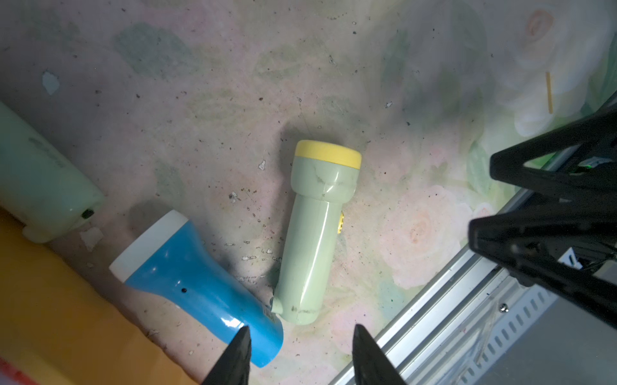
Say the depth of the mat located at (417, 83). (Unit: cm) Roughly is fine. Just the number.
18
How far does the spot at (65, 312) sit from the mat located at (417, 83)? (Unit: cm) Roughly is fine. Just the number.
28
Depth comparison between the spot at (303, 160) and the spot at (440, 112): which is farther?
spot at (440, 112)
Answer this for the image: the spot at (162, 147) closer to the camera than the spot at (548, 272)?
Nope
Could you estimate how far the spot at (233, 100) is from the camera? (Unit: cm) Roughly is fine. Just the number.
15
Estimate how far from the lens the spot at (478, 196) is. (Unit: cm) Roughly is fine. Just the number.
21
Checking: how far is the spot at (65, 312) from my camera right now? (Unit: cm) Roughly is fine. Just the number.
12
Could you tell me how far apart the spot at (548, 272) and the spot at (478, 196) really are? (Unit: cm) Roughly is fine. Just the number.
16
